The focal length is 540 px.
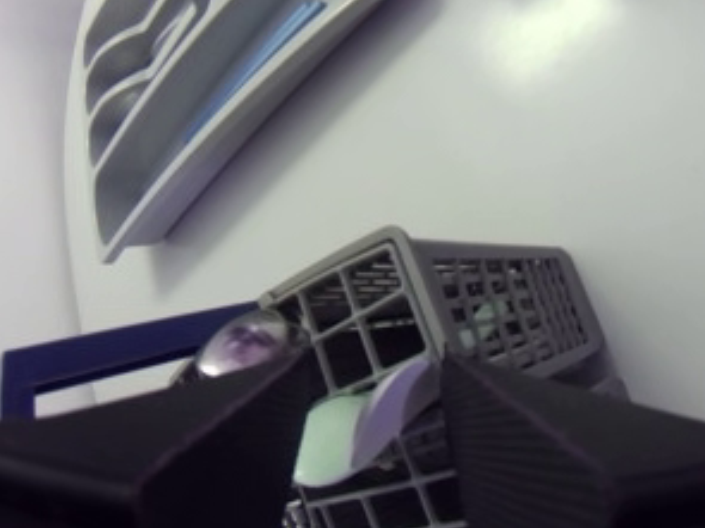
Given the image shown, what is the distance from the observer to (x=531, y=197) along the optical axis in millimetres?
237

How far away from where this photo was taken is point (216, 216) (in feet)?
1.371

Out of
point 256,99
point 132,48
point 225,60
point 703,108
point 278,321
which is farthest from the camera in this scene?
point 132,48

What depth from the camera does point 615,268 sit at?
21.0 cm

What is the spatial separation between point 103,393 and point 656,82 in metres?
0.655

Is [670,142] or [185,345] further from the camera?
[670,142]

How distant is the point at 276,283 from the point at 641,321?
0.781ft

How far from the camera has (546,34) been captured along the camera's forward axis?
22.7 cm

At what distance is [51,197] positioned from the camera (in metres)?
0.731

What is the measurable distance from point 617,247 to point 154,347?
0.598 ft

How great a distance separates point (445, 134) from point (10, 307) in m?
0.636

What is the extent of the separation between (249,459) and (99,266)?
0.609 metres

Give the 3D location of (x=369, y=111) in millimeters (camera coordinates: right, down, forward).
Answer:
(9, -88, 305)

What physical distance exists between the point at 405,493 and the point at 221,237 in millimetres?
310

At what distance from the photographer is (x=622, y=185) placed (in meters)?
0.207

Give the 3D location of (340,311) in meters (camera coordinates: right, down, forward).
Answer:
(-0.004, 0.015, 0.167)

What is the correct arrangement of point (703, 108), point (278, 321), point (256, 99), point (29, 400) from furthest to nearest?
point (256, 99) > point (703, 108) > point (278, 321) > point (29, 400)

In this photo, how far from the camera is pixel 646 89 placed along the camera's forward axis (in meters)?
0.196

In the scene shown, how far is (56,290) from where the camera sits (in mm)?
687

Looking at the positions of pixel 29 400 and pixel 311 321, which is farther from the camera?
pixel 311 321

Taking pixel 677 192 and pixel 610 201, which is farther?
pixel 610 201

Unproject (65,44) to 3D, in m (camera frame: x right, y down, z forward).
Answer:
(-0.537, -0.395, 0.842)

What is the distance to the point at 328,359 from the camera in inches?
6.11
